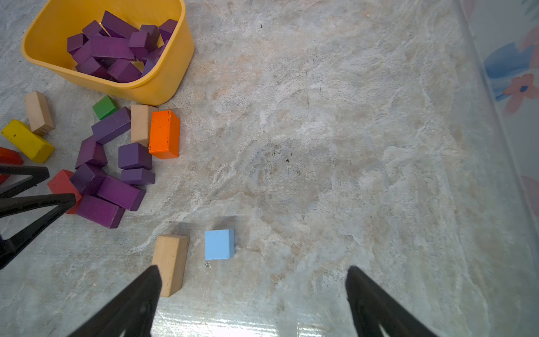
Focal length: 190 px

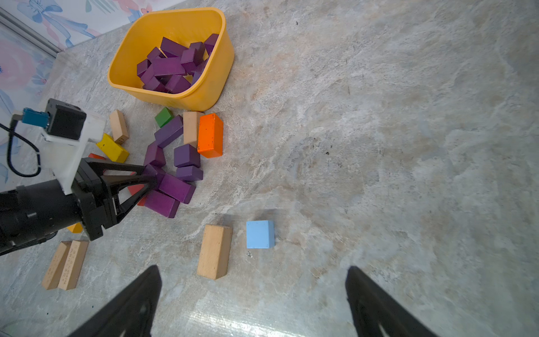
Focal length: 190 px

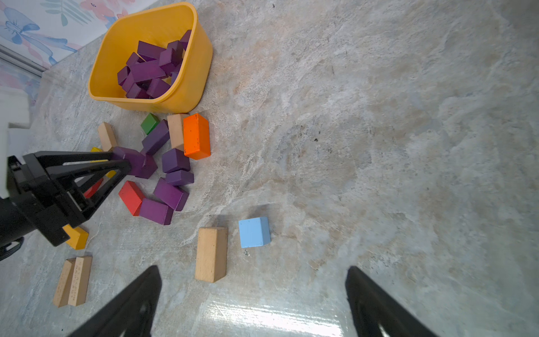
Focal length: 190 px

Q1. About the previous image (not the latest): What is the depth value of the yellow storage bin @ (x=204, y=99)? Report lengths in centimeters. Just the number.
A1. 34.0

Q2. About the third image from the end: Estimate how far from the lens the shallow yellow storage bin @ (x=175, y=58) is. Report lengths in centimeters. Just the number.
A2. 29.4

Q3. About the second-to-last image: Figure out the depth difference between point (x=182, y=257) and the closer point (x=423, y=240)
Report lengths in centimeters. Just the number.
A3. 9.0

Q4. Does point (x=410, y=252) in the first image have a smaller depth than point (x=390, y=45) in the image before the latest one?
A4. Yes.

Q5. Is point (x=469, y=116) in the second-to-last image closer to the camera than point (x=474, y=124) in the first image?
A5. Yes.

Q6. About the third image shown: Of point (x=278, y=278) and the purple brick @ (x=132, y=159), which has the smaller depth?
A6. point (x=278, y=278)

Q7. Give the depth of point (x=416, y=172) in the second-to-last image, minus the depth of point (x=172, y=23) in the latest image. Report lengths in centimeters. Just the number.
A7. -11.2

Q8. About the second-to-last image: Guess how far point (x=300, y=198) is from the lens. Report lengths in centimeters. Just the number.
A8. 28.1

